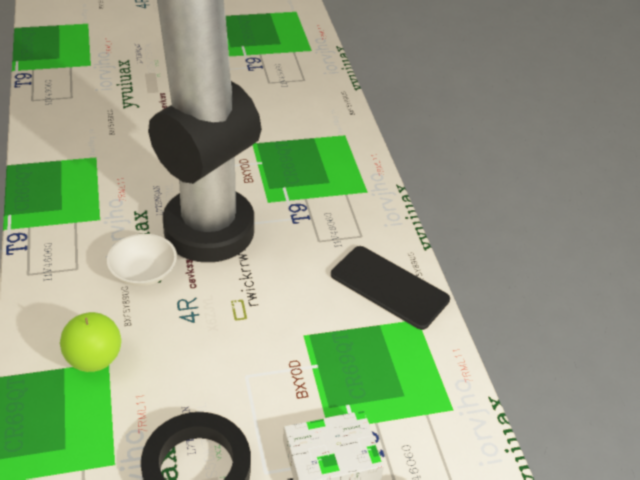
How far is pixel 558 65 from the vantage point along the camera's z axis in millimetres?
2759

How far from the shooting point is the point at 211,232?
1.089 meters

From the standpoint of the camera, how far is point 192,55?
2.987 ft

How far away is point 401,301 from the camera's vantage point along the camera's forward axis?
106.1 centimetres

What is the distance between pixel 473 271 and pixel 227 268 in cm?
109.1

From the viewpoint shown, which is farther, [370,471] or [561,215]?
[561,215]

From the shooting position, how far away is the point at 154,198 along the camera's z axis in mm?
1180

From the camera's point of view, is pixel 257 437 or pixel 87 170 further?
pixel 87 170

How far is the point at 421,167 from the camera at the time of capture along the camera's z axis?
2.337m

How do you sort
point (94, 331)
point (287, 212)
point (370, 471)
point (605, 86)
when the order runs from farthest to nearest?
point (605, 86) > point (287, 212) > point (94, 331) > point (370, 471)

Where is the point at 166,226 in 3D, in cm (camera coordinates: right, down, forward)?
(-20.1, -1.8, 109.5)

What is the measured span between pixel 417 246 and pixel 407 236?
0.074ft

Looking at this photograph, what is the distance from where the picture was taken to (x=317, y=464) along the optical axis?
866 mm

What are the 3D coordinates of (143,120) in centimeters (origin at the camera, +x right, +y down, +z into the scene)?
(-27.5, -18.6, 130.5)

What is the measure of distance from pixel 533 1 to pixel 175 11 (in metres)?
2.451

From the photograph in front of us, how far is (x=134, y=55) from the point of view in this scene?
4.697 ft

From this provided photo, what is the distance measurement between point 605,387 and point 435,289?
3.060 ft

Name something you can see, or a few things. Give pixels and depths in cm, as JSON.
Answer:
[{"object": "phone", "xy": [391, 287], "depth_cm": 107.7}]
